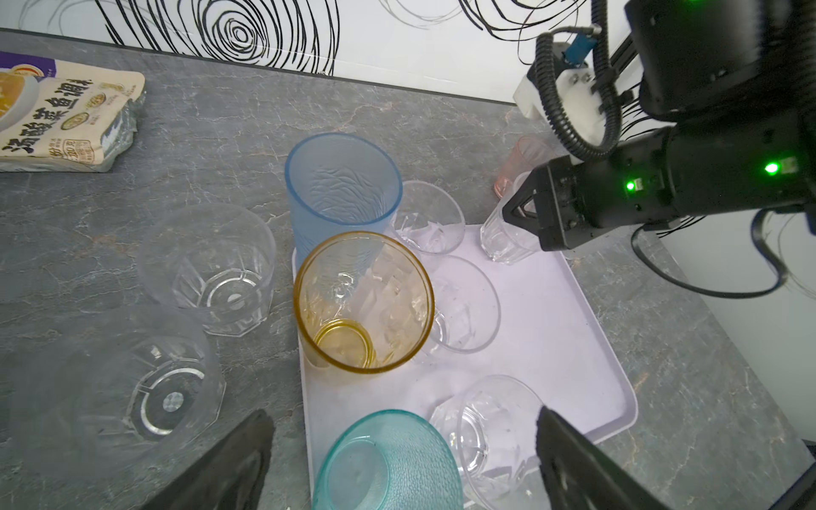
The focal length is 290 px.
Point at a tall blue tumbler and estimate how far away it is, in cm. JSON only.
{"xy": [358, 181], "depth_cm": 24.5}
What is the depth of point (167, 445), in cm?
21.5
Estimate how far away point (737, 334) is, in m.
0.518
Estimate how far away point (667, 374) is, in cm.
40.3
